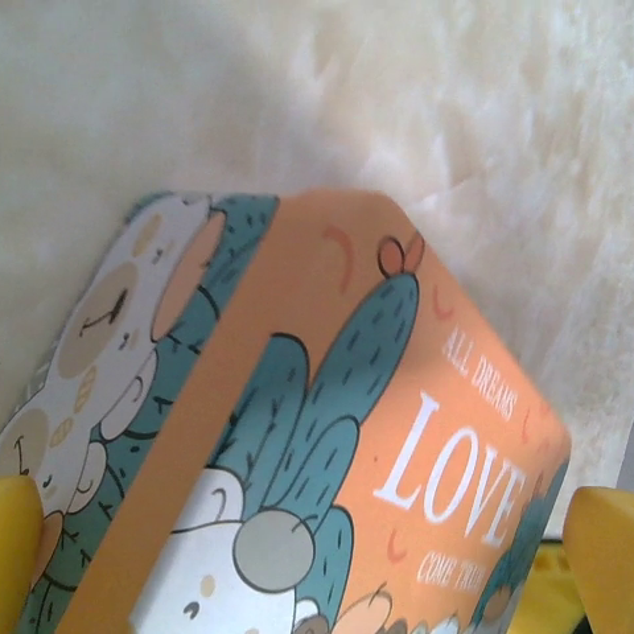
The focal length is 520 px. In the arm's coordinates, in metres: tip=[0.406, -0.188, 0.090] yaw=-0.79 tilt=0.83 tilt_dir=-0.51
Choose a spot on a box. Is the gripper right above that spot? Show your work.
Box: at (223, 485)
Spot straight below the gripper: (306, 510)
Gap right in the picture ≈ -0.022 m
Gap up in the picture ≈ 0.018 m
Picture right, in the arm's axes = (cos(yaw), sin(yaw)) = (cos(-0.79), sin(-0.79)) = (0.704, -0.710)
Picture up, in the arm's axes = (-sin(yaw), cos(yaw)) = (0.710, 0.704)
Move = gap right × picture right + gap up × picture up = -0.022 × (0.704, -0.710) + 0.018 × (0.710, 0.704) = (-0.003, 0.028) m
Goal = tip + move = (0.406, -0.188) + (-0.003, 0.028) = (0.403, -0.160) m
Length of the move = √((-0.003)² + 0.028²) = 0.028 m
Lined up (within 0.02 m)? 0.028 ≥ 0.02, so no
